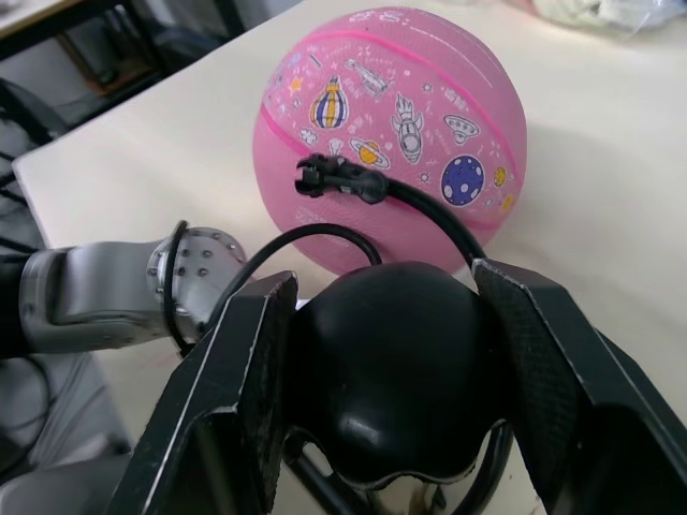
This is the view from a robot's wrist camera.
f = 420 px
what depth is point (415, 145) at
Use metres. Approx. 0.203 m
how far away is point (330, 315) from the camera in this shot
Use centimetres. Approx. 8.2 cm
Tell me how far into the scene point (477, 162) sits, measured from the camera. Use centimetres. Approx. 21.3 cm
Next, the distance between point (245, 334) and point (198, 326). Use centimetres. Approx. 17.9 cm
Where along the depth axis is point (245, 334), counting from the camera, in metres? Approx. 0.067 m
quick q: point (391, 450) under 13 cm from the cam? Yes
